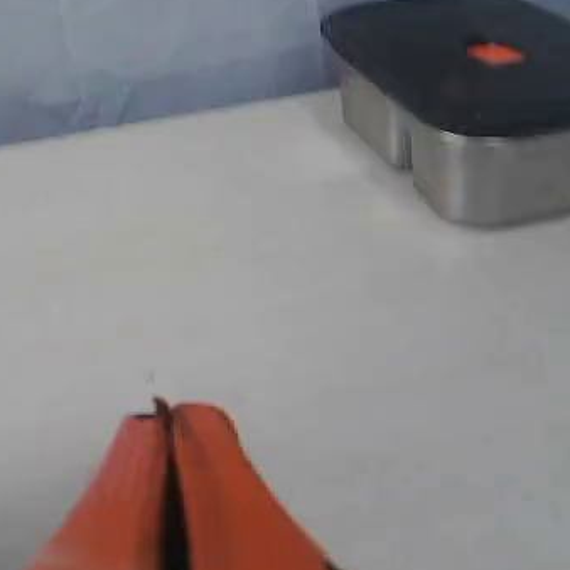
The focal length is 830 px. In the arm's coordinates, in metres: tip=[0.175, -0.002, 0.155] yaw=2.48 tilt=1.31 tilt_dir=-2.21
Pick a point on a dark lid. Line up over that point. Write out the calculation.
Dark lid: at (500, 102)
Spot straight below the gripper: below the picture
Offset right in the picture ~ 0.183 m
Offset up in the picture ~ 0.361 m
Picture right, in the arm's axes = (cos(yaw), sin(yaw)) = (cos(2.48), sin(2.48)) = (-0.789, 0.614)
Picture up, in the arm's axes = (-sin(yaw), cos(yaw)) = (-0.614, -0.789)
Move = offset right * picture right + offset up * picture up = 0.183 * (-0.789, 0.614) + 0.361 * (-0.614, -0.789) = (-0.366, -0.172) m
Target = tip + move = (0.175, -0.002) + (-0.366, -0.172) = (-0.191, -0.174) m
Distance to move = sqrt((-0.366)**2 + (-0.172)**2) = 0.404 m
Lined up before moving (within 0.02 m)? 0.404 >= 0.02, so no
